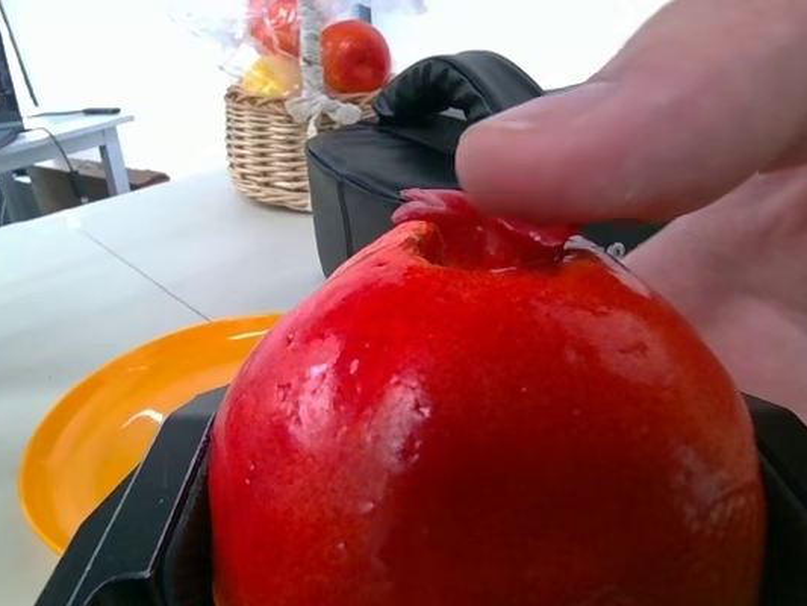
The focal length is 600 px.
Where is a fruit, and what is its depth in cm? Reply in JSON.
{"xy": [486, 499], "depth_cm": 5.4}
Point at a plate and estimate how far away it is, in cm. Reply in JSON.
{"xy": [100, 431], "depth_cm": 31.8}
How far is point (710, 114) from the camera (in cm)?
6.8
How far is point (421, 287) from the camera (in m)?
0.062
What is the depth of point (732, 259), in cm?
10.6
